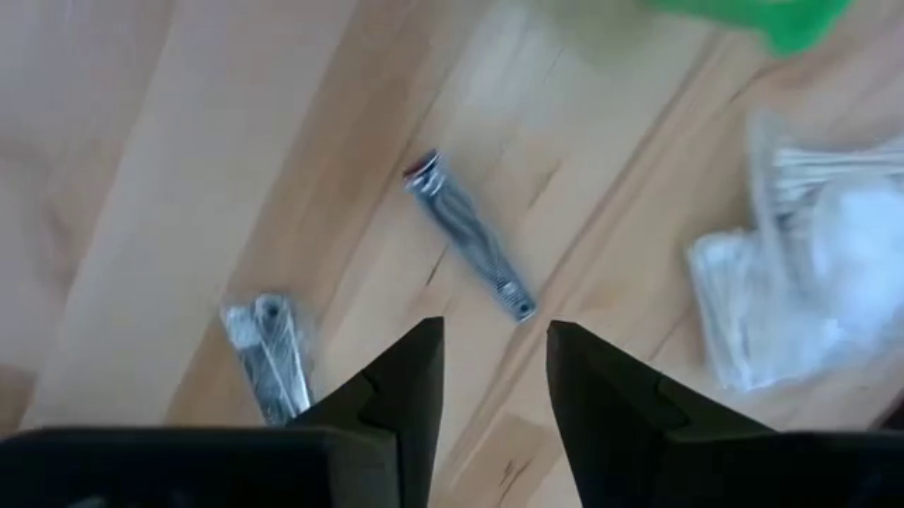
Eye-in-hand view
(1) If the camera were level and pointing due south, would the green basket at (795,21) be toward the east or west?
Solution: West
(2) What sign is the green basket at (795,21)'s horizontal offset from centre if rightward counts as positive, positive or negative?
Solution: Positive
